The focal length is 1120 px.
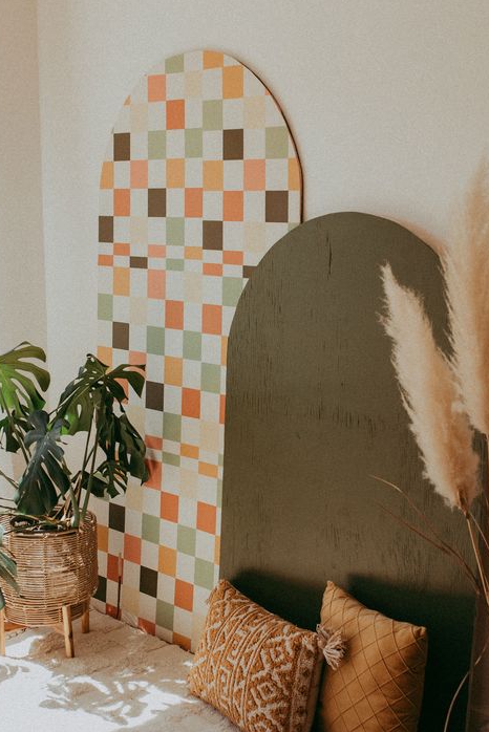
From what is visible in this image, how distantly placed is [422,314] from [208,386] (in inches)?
43.4

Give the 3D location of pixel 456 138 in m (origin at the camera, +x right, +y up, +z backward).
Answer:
(0.52, 0.55, -2.76)

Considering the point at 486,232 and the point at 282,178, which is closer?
the point at 486,232

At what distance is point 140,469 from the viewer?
3466 millimetres

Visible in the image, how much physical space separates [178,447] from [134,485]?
0.89 ft

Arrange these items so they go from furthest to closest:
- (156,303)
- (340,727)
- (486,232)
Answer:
(156,303) → (340,727) → (486,232)

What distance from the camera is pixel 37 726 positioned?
3050 mm

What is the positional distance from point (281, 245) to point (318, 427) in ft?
1.67

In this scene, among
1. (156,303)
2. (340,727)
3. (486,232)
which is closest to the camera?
(486,232)

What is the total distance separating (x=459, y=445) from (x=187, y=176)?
1.35 m

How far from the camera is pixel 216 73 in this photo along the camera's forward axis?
10.7 feet

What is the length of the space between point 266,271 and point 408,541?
2.78ft

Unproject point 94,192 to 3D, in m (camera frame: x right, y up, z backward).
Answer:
(-0.50, 0.58, -3.76)

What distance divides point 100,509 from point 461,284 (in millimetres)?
1867

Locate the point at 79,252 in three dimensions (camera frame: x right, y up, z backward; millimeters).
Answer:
(-572, 393, -3865)

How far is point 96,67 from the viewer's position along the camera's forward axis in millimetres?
3722

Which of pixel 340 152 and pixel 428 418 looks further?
pixel 340 152

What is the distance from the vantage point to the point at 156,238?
3.52 meters

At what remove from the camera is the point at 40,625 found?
3.42 meters

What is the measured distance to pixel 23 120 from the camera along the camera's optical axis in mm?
3955

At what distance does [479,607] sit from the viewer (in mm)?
2812

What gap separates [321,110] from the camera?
120 inches

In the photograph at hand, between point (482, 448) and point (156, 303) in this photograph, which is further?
point (156, 303)
